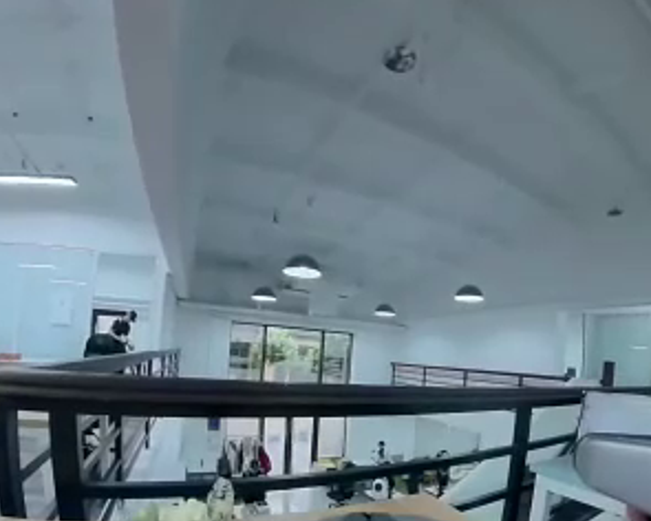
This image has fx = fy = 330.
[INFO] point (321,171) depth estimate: 16 ft
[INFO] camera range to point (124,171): 16 ft
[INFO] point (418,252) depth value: 24 ft
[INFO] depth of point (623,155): 11 ft
